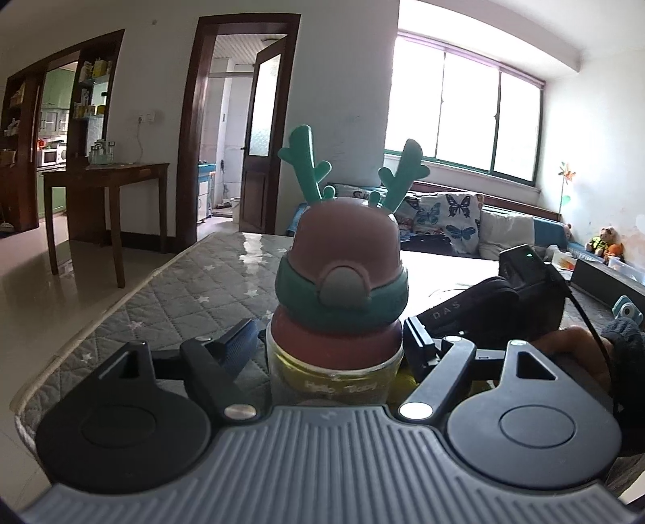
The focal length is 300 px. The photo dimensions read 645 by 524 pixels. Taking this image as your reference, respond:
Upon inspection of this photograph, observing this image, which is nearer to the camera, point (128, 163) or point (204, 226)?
point (128, 163)

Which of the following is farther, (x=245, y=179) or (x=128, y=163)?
(x=245, y=179)

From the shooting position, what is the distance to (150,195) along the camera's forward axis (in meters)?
2.300

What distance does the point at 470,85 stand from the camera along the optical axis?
8.931ft

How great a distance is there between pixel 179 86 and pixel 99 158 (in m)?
0.917

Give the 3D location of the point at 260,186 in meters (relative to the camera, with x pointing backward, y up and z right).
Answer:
(-2.828, 0.635, -0.667)

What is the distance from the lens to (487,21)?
73.53 inches

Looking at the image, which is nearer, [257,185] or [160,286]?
[160,286]

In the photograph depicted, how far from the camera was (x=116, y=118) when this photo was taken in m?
2.033

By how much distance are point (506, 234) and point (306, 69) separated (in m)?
2.126

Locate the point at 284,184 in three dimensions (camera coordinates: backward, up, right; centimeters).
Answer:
(-239.6, 55.6, -36.5)

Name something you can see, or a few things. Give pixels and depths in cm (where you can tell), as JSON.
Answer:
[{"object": "clear drinking bottle", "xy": [341, 290]}, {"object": "grey quilted mat", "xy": [194, 290], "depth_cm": 46.5}, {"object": "wooden table", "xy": [105, 177], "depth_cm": 149.2}, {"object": "sofa", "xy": [464, 226], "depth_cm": 221.3}]

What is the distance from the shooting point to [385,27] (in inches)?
77.31

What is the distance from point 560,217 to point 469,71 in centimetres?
189.0

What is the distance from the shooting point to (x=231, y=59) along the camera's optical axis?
3.596 m

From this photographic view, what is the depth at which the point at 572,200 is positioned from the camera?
2.258 metres

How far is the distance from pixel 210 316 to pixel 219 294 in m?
0.081

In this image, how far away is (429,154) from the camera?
2.993 metres
